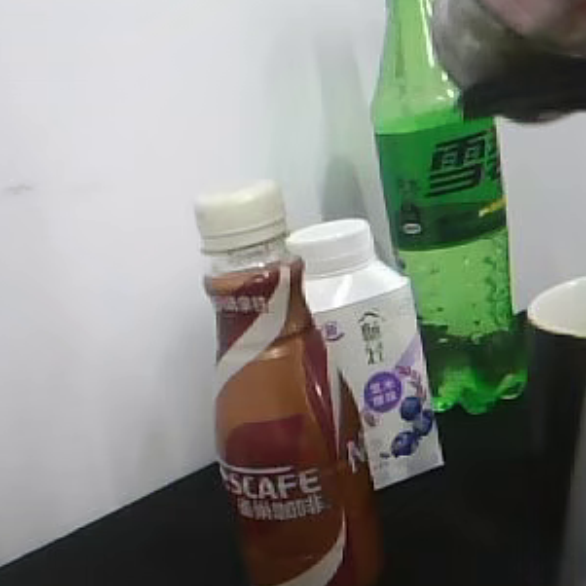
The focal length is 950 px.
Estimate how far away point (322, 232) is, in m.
0.430
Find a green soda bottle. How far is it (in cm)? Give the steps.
Location: (439, 156)
Edges: (387, 210), (502, 191)
Size in the image = √((502 - 387)² + (210 - 191)²) = 117 px
True size ≈ 5.6 cm
Depth = focal length · true size / size in the image = 950 · 5.6 / 117 = 45.5 cm
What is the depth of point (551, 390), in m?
0.362
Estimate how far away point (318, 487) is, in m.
0.341
